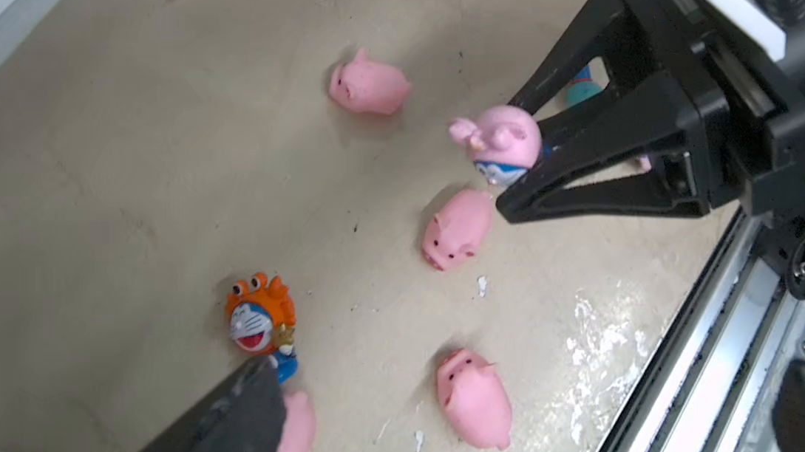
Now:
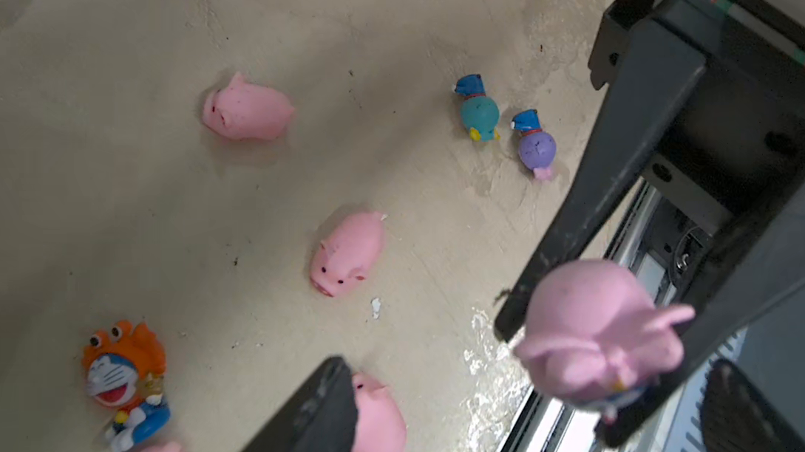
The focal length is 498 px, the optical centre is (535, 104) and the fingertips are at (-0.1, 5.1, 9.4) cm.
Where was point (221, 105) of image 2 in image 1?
[346, 79]
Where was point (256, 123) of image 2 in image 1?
[376, 98]
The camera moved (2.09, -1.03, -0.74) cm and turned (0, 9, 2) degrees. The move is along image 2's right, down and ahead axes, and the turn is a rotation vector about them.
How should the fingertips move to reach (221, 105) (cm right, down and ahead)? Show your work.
In image 1: (346, 79)
Lens distortion: small
Corrected for the turn = (346, 79) rotated by (0, -9, -2) degrees = (249, 86)
Shift in x = 249 − 221 = 28 px
Pixels from centre = 249 − 535 = -286 px
Depth = (focal length × move right − pixels from centre × move ahead) / shift = (498 × 2.09 − (-286) × (-0.74)) / 28 = (1040.82 − 211.64) / 28 = 829.18 / 28 = 29.6 cm
Right of the camera = (x − centre x) × depth / focal length = (221 − 535) × 29.6 / 498 = -18.7 cm
Down from the camera = (y − centre y) × depth / focal length = (105 − 104) × 29.6 / 498 = 0.1 cm
From the fingertips = (right, down, depth) − fingertips = (-18.7, 0.1, 29.6) − (-0.1, 5.1, 9.4) = (-18.6, -5.0, 20.2) cm
Between the fingers? no
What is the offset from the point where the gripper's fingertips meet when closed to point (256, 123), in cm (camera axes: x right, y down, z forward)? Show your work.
In image 1: (376, 98)
Lens distortion: small
Corrected for the turn = (376, 98) rotated by (0, -9, -2) degrees = (284, 105)
Shift in x = 284 − 256 = 28 px
Pixels from centre = 284 − 535 = -251 px
Depth = (focal length × move right − pixels from centre × move ahead) / shift = (498 × 2.09 − (-251) × (-0.74)) / 28 = (1040.82 − 185.74) / 28 = 855.08 / 28 = 30.5 cm
Right of the camera = (x − centre x) × depth / focal length = (256 − 535) × 30.5 / 498 = -17.1 cm
Down from the camera = (y − centre y) × depth / focal length = (123 − 104) × 30.5 / 498 = 1.2 cm
From the fingertips = (right, down, depth) − fingertips = (-17.1, 1.2, 30.5) − (-0.1, 5.1, 9.4) = (-17.0, -3.9, 21.1) cm
Between the fingers? no
